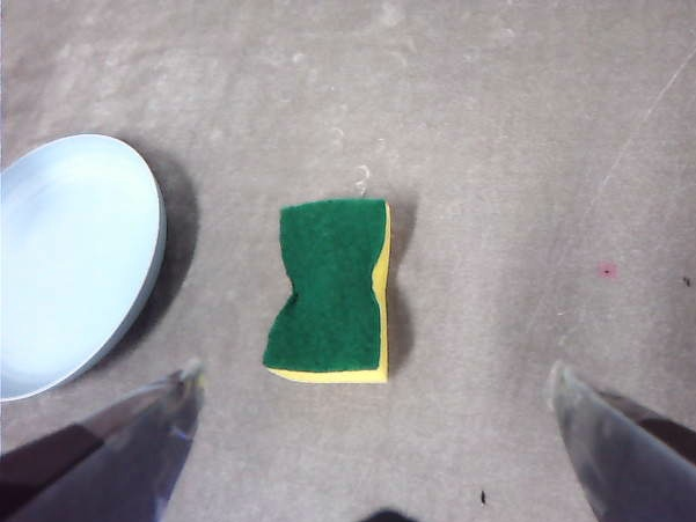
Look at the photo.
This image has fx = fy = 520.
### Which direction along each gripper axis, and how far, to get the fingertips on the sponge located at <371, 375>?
left: 4 mm, then down: 75 mm, then forward: 121 mm

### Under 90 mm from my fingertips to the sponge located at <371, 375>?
no

